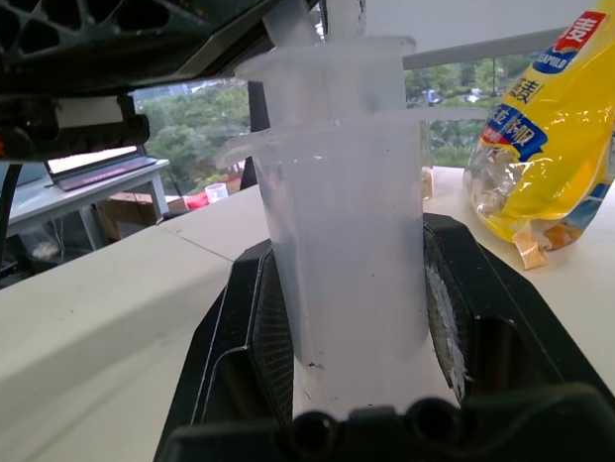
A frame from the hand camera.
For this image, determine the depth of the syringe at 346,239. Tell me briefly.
Close to 7.6 cm.
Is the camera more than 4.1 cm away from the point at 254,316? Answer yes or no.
yes
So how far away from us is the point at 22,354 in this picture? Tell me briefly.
About 29.3 cm from the camera.
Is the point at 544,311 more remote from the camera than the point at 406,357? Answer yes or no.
no
